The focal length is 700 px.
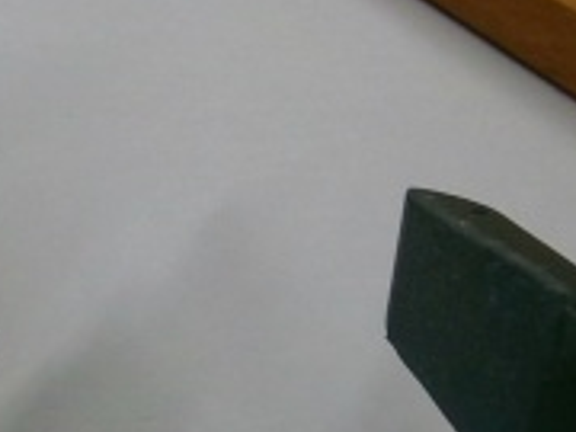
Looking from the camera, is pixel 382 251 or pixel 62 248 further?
pixel 382 251

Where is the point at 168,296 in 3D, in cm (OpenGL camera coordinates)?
(-2.6, -1.7, -14.5)

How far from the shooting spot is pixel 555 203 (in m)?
0.19

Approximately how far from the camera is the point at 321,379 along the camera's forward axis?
144 millimetres

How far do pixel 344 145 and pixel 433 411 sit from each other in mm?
67

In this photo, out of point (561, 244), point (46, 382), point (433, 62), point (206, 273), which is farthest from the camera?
point (433, 62)

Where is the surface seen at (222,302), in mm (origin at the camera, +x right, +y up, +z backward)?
(-14, -18, -148)

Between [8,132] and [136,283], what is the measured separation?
0.05m

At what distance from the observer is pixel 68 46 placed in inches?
6.91

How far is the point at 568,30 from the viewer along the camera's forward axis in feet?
0.64

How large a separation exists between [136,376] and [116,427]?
0.01 m

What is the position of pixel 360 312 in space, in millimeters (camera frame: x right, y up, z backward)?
(15, -21, -155)

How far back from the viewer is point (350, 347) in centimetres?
15.0

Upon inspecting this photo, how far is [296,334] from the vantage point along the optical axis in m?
0.15

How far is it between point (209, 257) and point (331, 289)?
0.090ft

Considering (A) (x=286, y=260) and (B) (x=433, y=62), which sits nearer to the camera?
(A) (x=286, y=260)

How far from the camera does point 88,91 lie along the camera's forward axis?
0.554 ft

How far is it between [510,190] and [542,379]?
4.30 inches

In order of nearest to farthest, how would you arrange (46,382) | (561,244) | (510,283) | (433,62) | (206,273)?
1. (510,283)
2. (46,382)
3. (206,273)
4. (561,244)
5. (433,62)

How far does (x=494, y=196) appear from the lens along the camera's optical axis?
0.18 meters

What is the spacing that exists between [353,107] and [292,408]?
0.08 metres

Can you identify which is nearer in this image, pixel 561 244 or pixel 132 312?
pixel 132 312

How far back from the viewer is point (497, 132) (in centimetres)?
19.4
